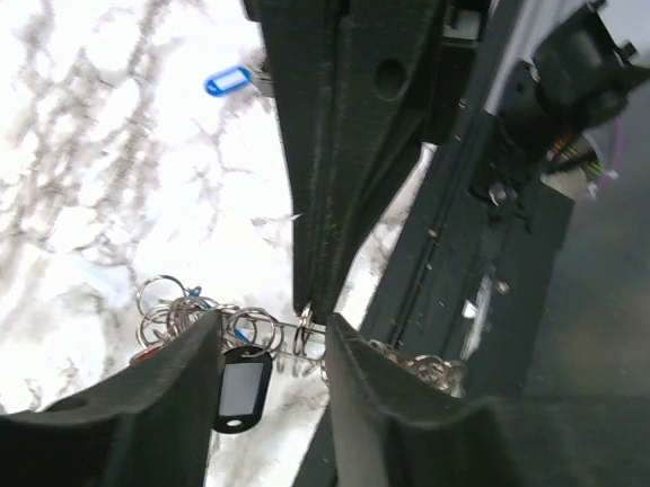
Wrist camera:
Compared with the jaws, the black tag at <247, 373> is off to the left.
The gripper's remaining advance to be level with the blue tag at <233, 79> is 345 millimeters.
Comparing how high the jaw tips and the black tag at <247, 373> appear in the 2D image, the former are higher.
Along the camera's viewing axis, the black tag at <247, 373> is 164 millimeters out.
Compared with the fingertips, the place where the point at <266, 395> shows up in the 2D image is lower.
